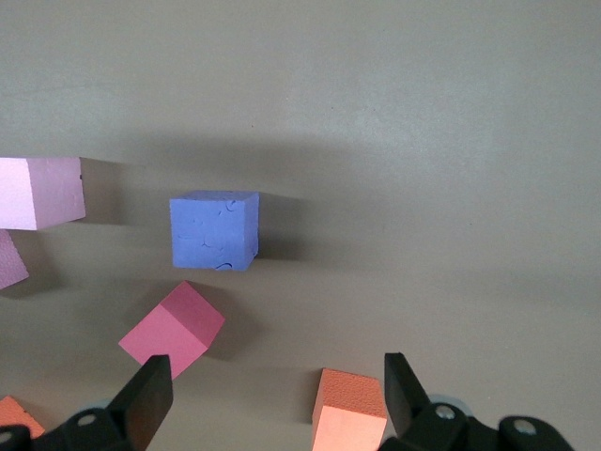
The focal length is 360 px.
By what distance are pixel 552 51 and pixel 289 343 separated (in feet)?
1.18

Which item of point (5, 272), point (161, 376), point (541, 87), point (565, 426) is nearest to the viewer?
point (161, 376)

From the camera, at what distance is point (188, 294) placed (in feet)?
1.19

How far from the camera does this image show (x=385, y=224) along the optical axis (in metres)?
0.35

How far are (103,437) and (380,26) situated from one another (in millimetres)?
334

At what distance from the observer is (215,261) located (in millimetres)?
303

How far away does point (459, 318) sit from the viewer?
363 mm

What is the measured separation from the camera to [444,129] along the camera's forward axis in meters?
0.32

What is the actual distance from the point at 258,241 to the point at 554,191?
27.9 centimetres

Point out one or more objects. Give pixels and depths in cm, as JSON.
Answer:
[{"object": "orange block", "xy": [350, 423], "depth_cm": 32.9}]

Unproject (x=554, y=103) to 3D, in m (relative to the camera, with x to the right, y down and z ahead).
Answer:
(0.220, -0.108, 0.314)

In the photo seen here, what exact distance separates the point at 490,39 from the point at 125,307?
0.43 meters

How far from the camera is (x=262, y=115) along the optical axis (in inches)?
13.04

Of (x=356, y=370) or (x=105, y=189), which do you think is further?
(x=356, y=370)

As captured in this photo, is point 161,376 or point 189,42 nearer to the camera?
point 161,376

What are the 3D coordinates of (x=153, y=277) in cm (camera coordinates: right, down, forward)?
(-15.3, 5.2, 37.3)

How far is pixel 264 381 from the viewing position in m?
0.39

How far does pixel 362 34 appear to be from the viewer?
0.31 metres
